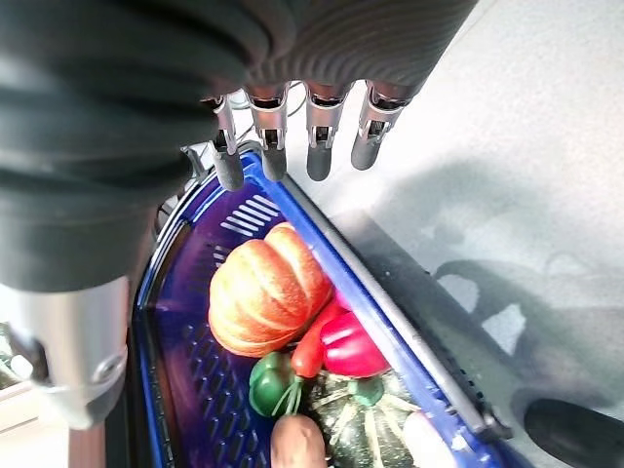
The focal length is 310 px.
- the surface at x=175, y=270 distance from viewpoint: 48.1 centimeters
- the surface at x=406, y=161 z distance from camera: 69.9 centimeters
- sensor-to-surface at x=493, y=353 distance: 51.2 centimeters
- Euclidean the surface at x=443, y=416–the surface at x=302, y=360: 24.1 centimeters
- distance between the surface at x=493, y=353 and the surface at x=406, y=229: 27.4 centimeters
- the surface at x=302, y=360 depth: 42.5 centimeters
